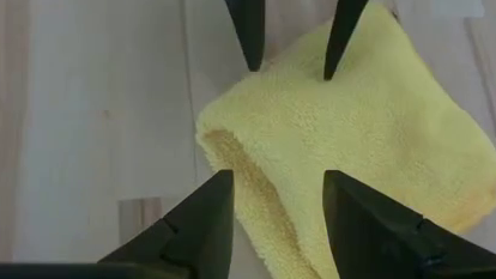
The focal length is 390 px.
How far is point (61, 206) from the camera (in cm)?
20.9
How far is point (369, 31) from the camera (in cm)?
23.3
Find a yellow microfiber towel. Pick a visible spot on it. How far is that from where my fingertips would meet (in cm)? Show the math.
Where the fingertips would meet: at (281, 182), depth: about 10.9 cm
Yellow microfiber towel: at (373, 125), depth: about 21.7 cm
Ahead = object depth - fingertip depth = 21.7 - 10.9 = 10.8 cm
Right of the fingertips: about 6.2 cm
Down from the fingertips: about -1.4 cm
Distance = sqrt(ahead^2 + right^2 + down^2) = sqrt(10.8^2 + 6.2^2 + (-1.4)^2) = 12.5 cm
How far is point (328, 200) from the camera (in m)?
0.10
